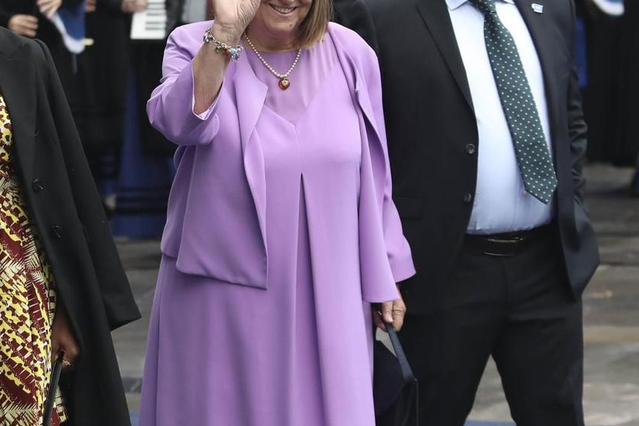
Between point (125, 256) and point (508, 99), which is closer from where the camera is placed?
point (508, 99)

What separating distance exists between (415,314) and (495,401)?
3339mm

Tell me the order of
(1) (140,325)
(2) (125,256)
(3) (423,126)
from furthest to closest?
(2) (125,256)
(1) (140,325)
(3) (423,126)

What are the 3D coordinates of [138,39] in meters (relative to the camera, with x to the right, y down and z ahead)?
(-0.85, -0.82, 12.65)

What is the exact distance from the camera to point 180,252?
572cm

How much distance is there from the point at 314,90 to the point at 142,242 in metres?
7.86

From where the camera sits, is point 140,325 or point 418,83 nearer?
point 418,83

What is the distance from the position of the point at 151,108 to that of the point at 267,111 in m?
0.25

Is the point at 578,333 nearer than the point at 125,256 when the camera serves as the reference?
Yes

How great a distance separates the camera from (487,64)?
6075 mm

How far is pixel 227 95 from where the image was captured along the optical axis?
5689 millimetres

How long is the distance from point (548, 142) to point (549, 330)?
42 cm

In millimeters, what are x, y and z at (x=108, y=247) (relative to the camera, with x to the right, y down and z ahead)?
(-440, 72, 5614)

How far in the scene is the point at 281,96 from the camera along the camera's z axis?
5738 mm

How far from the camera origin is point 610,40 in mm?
15175

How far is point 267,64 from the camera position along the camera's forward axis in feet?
18.8

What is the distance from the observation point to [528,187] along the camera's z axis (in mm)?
6006

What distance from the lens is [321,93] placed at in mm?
5759

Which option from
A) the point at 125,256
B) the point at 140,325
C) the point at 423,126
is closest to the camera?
the point at 423,126

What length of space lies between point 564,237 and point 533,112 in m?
0.29

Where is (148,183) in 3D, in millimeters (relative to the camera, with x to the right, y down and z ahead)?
(-824, -141, 13034)

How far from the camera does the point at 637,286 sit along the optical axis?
38.4 ft

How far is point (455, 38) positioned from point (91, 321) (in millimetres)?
1107
